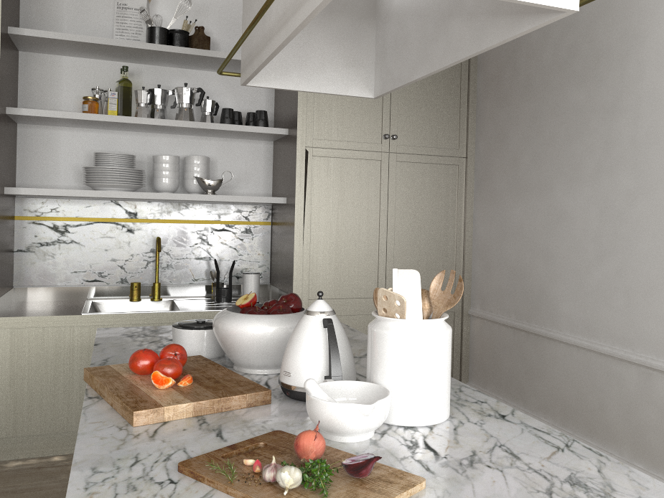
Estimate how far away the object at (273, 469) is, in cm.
94.3
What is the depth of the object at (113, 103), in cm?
329.0
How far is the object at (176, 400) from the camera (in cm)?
144.1
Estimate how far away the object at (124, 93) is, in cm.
328.8
